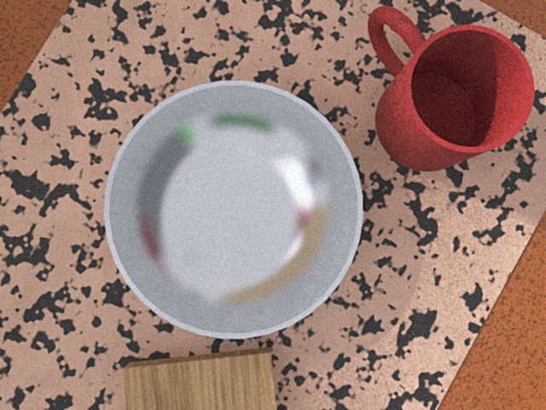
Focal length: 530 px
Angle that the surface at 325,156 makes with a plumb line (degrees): 37
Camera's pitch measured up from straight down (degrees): 4
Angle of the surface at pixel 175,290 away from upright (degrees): 42
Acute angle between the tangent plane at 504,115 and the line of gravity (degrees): 0
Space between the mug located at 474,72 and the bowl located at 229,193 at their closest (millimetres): 30
